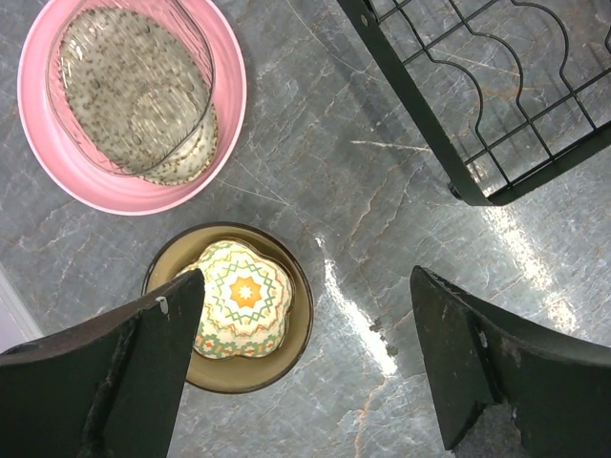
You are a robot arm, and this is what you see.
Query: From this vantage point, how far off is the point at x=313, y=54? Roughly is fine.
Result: ~313 mm
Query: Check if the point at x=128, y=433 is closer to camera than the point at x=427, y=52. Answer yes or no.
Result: yes
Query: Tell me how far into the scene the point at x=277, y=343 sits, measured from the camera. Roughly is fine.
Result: ~289 mm
